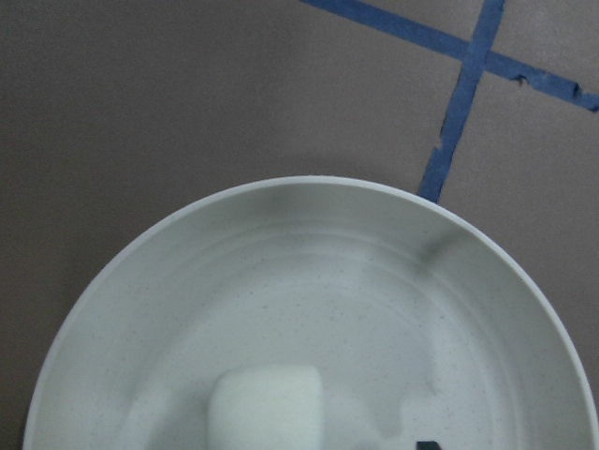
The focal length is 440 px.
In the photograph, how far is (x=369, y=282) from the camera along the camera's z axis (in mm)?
181

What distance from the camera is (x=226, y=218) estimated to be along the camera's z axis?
0.167 metres

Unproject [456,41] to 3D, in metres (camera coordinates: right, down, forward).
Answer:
(0.071, -0.085, 0.198)

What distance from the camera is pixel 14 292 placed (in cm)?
18.0

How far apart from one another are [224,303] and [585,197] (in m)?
0.164

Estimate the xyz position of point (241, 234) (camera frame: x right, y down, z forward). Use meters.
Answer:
(-0.023, 0.003, 0.174)

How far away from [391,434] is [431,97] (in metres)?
0.144

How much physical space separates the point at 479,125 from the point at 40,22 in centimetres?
20.1

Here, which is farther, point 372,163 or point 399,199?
point 372,163

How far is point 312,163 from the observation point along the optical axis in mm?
190

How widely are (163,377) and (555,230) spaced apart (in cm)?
17.7

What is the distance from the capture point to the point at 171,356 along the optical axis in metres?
0.176

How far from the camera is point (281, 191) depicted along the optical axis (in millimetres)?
164

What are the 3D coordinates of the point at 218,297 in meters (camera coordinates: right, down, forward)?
(-0.033, 0.029, 0.179)

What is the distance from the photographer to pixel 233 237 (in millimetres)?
174

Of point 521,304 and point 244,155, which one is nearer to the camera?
point 521,304

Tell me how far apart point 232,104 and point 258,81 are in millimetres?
16

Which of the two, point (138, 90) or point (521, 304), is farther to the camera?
point (138, 90)

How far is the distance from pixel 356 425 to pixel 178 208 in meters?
0.115

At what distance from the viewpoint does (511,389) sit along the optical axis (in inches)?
6.81

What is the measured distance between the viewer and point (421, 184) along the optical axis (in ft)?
0.624
